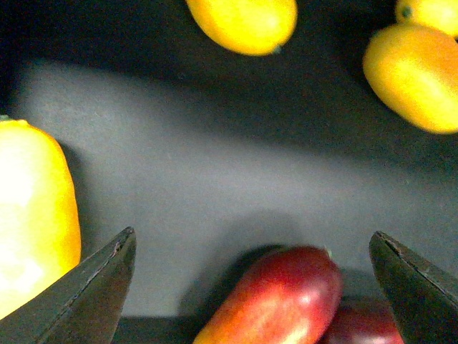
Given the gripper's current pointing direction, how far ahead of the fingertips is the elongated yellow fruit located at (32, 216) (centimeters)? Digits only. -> 3.8
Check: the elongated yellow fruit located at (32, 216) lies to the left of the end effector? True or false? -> true
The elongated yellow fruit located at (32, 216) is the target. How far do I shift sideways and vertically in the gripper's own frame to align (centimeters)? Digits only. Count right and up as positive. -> [-10.8, -2.0]
